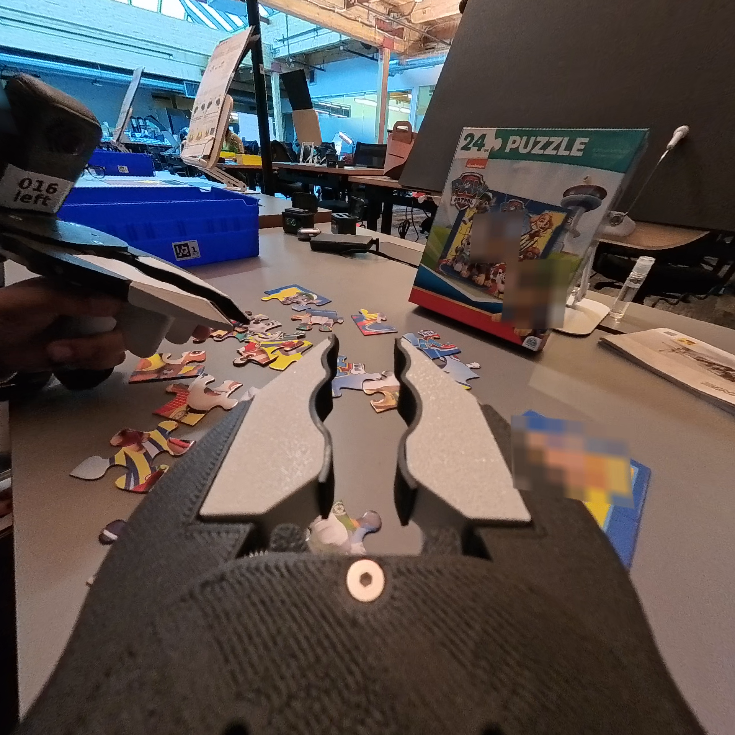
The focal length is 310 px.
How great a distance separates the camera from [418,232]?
311.2 cm

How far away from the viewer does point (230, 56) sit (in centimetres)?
106.6

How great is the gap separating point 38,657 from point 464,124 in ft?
2.062

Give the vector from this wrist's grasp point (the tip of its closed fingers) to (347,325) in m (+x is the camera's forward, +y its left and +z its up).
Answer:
(0.240, 0.026, 0.039)

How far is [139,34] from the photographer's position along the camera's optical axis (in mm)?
4666

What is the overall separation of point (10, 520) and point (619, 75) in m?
0.633

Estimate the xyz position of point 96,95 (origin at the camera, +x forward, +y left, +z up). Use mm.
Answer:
(4592, 4033, 4056)

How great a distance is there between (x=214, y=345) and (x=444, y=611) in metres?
0.344

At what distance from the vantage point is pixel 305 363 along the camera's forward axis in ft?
0.369

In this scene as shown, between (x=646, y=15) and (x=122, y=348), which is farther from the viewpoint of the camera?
(x=646, y=15)

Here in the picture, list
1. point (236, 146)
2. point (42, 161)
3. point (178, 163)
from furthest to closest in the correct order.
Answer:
point (178, 163) > point (236, 146) > point (42, 161)

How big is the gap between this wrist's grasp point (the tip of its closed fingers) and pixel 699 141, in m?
0.392

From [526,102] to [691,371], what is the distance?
37.6 centimetres

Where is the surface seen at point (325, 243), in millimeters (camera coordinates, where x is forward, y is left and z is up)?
(663, 91, 267)

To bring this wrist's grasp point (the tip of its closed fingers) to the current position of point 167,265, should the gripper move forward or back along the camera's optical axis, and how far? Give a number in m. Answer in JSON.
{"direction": "forward", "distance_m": 0.104}

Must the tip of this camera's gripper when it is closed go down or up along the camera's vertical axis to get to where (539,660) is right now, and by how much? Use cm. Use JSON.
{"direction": "down", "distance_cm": 5.4}

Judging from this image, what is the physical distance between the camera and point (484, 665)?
1.63 inches

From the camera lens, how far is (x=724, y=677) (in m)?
0.136

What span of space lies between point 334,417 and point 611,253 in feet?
7.177

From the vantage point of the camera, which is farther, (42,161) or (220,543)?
(42,161)

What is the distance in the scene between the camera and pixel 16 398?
0.250 m

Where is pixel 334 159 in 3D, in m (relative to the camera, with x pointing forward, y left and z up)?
(2.475, 0.263, 1.673)

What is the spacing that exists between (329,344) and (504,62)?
0.523 m

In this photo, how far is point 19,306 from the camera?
202mm

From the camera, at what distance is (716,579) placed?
0.169 m

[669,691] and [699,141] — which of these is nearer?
[669,691]

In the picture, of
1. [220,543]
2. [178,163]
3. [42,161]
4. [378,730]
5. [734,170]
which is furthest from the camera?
[178,163]
